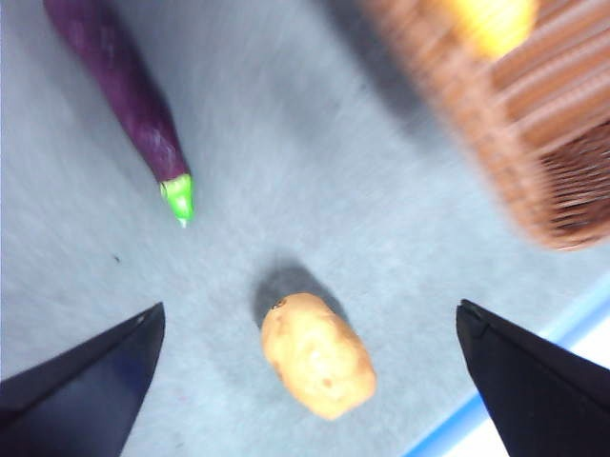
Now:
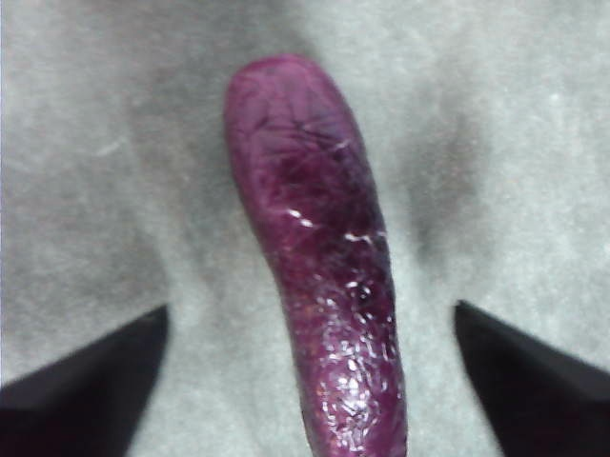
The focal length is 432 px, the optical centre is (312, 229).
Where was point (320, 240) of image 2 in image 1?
[101, 41]
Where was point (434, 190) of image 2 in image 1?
[180, 26]
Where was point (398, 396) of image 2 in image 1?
[168, 109]
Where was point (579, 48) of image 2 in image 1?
out of view
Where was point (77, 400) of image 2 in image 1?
on the gripper
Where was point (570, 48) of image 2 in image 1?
out of view
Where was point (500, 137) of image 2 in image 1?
out of view
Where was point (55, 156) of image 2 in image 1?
out of view
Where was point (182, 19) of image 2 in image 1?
out of view
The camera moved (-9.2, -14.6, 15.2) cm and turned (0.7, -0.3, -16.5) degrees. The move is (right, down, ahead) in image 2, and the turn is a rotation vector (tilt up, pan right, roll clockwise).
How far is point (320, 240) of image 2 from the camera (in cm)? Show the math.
Same point in image 1: (101, 41)
Lens distortion: small
With the camera's turn undone = (101, 41) rotated by (-0.7, 0.3, 16.5) degrees = (166, -4)
Parallax in y = -4 - 240 = -244 px
Pixels from centre = -4 - 229 = -233 px
Depth = (focal length · move down - pixels from centre · move ahead) / parallax = (432 · (-14.6) - (-233) · 15.2) / (-244) = (-6307.2 - (-3541.6)) / (-244) = -2765.6 / (-244) = 11.3 cm
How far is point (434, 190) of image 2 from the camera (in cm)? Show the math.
Same point in image 1: (180, 26)
Lens distortion: small
With the camera's turn undone = (180, 26) rotated by (-0.7, 0.3, 16.5) degrees = (245, 4)
Parallax in x = 245 - 434 = -189 px
Pixels from centre = 245 - 312 = -67 px
Depth = (focal length · move right - pixels from centre · move ahead) / parallax = (432 · (-9.2) - (-67) · 15.2) / (-189) = (-3974.4 - (-1018.4)) / (-189) = -2956 / (-189) = 15.6 cm
